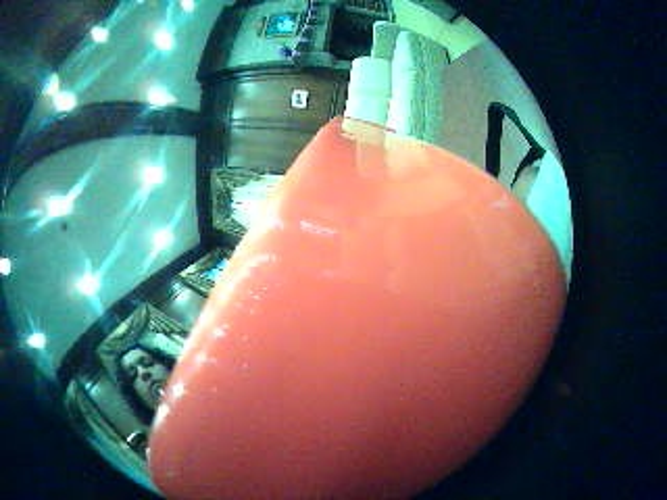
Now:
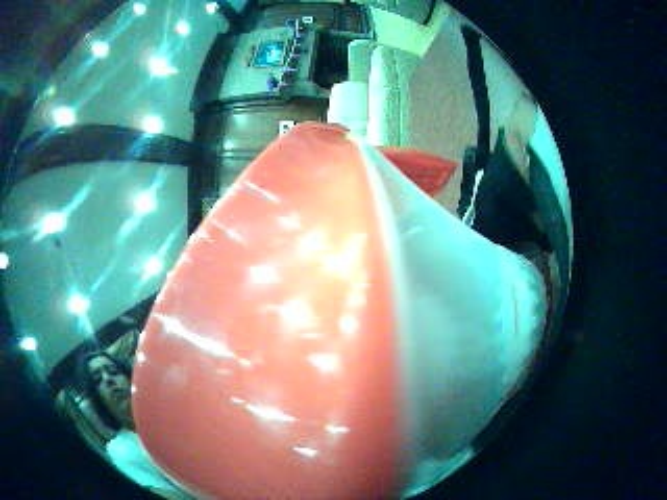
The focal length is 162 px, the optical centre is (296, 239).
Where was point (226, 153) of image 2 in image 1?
[235, 122]
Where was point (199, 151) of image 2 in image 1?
[206, 120]
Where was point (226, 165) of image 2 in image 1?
[235, 134]
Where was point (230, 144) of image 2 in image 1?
[239, 113]
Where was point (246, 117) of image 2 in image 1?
[257, 86]
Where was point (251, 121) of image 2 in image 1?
[262, 90]
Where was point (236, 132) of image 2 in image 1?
[246, 101]
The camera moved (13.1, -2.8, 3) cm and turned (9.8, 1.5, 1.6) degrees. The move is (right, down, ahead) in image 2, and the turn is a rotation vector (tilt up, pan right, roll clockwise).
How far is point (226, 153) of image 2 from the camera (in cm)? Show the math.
In image 1: (235, 122)
Lens distortion: too large to triangulate
Depth by eye ≈ 333.8 cm
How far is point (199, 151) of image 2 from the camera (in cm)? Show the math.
In image 1: (206, 120)
Lens distortion: too large to triangulate
Depth by eye ≈ 341.3 cm
